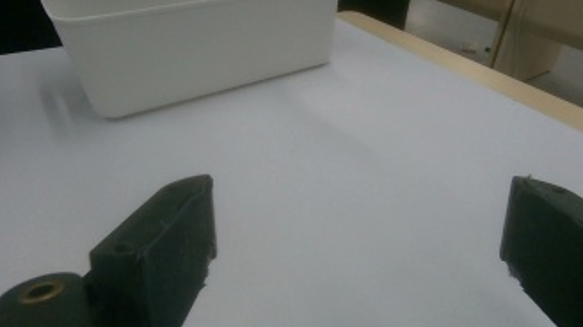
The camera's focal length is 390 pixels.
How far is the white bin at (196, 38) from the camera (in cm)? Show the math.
True size ≈ 25.6 cm
Edge pixels: (71, 57), (336, 2)
Size in pixels = sqrt((336 - 71)^2 + (57 - 2)^2) = 271 px
Depth = focal length * true size / size in pixels = 390 * 25.6 / 271 = 36.8 cm
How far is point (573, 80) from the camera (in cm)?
206.3
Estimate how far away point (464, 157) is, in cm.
33.0
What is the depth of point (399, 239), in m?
0.257
